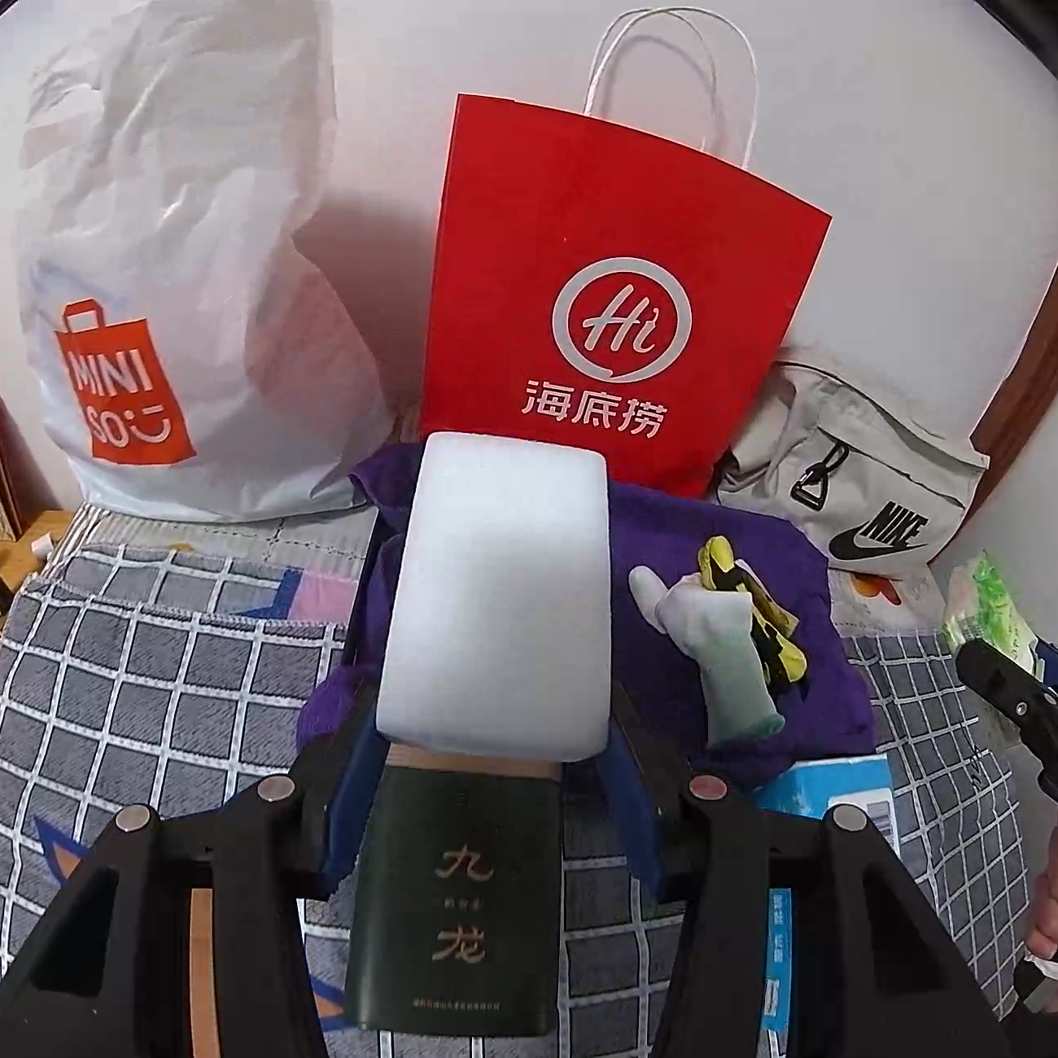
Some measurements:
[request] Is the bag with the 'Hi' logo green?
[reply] No, it's red.
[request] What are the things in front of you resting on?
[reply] They are on a surface covered with a grey checked cloth, against a white wall.
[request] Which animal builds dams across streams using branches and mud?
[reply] The beaver
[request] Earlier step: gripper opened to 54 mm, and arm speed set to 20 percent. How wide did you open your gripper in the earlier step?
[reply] 54 mm
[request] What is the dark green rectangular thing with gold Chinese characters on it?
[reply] It looks like a book.
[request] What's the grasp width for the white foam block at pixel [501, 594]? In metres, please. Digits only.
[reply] 0.049
